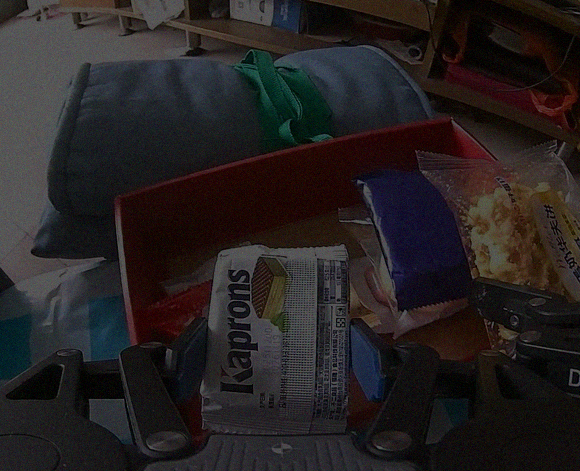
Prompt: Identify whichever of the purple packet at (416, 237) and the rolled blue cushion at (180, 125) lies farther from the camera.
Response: The rolled blue cushion, by depth.

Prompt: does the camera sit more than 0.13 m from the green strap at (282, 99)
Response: Yes.

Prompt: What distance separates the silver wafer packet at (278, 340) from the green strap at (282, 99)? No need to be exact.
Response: Roughly 0.24 m.

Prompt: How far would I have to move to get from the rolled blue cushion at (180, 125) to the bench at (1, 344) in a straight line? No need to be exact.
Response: Roughly 0.23 m in a straight line.

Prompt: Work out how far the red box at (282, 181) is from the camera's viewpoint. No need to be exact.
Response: The depth is 0.28 m.

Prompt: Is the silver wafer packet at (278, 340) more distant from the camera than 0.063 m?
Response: Yes.

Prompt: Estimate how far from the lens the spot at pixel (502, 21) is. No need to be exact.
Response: Close to 0.65 m.

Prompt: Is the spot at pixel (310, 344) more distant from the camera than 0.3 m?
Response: No.

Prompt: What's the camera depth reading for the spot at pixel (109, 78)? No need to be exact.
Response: It's about 0.29 m away.

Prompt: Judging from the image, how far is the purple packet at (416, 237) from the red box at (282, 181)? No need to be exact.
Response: Roughly 0.11 m in a straight line.

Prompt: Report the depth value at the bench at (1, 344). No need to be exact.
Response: It's roughly 0.23 m from the lens.

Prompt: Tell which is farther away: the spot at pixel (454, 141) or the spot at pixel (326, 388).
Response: The spot at pixel (454, 141) is farther.

